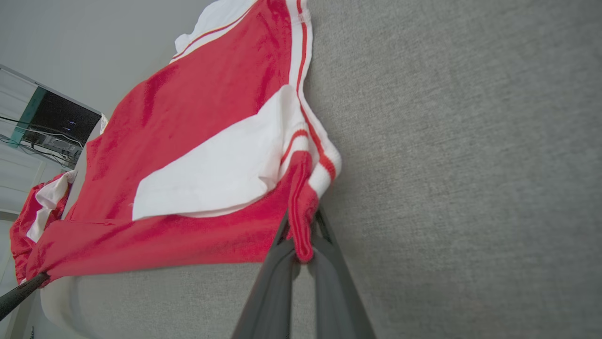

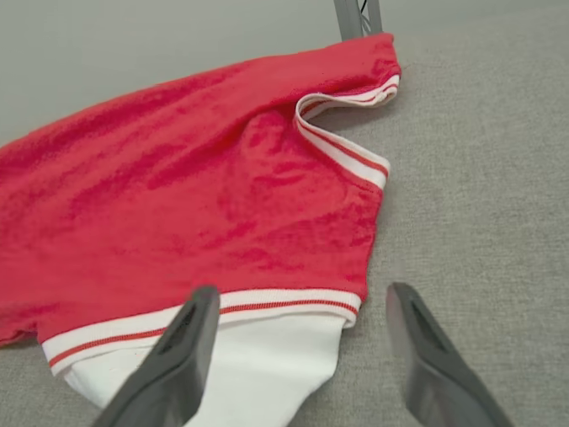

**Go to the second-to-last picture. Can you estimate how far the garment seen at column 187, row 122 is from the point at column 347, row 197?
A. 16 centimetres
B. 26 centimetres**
A

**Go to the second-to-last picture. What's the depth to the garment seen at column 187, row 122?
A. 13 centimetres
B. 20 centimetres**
B

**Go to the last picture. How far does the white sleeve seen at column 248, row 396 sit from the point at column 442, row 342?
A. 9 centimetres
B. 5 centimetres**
A

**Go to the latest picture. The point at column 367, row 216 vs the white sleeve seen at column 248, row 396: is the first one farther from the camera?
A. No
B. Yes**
B

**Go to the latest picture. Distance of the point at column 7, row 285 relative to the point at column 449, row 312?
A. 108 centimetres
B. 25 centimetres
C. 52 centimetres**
B

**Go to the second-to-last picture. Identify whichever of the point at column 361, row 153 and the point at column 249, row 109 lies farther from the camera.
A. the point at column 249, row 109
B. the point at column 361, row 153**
A

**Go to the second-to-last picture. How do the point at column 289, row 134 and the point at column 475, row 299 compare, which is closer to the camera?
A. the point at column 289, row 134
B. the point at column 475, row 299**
B

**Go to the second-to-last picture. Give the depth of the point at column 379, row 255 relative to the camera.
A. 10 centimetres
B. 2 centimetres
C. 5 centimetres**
A

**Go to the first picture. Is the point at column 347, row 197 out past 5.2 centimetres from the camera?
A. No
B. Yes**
B

